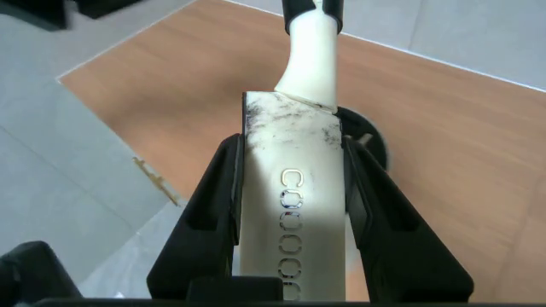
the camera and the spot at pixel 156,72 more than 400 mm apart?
Yes.
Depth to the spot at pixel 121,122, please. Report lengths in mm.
694 mm.
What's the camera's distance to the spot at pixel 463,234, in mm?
That's 406 mm.
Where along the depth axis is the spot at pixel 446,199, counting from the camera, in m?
Approximately 0.442 m.
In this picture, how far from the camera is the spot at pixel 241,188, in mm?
I'd say 111 mm.
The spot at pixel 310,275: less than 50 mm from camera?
No.
